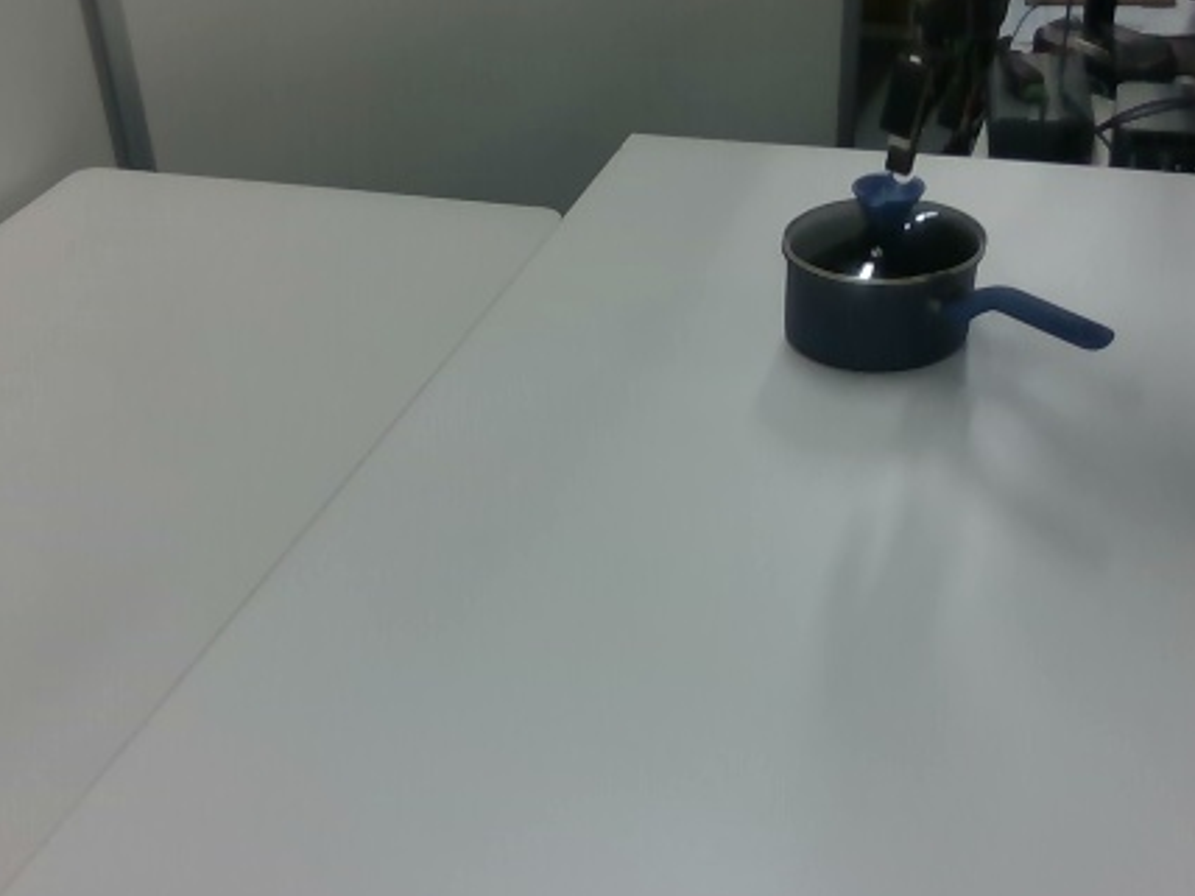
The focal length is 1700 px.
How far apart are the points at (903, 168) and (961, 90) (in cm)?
10.1
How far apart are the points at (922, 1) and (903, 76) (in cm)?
5.7
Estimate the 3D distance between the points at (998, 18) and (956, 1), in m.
0.042
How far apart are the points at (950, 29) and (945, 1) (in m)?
0.022
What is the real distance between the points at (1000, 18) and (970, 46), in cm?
4.3
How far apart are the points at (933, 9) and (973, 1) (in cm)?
3.0
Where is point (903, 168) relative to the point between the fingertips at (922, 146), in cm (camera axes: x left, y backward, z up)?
2.5, 4.0, -2.9
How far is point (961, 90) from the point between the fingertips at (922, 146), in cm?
5.6
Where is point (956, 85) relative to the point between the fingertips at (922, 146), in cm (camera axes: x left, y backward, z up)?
-2.8, 0.0, 5.1
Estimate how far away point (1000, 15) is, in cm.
129.5
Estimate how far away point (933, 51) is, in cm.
130.7
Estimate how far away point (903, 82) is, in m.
1.301
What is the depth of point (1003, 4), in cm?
128.9
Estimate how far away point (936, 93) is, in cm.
132.6
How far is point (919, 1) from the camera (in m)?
1.294
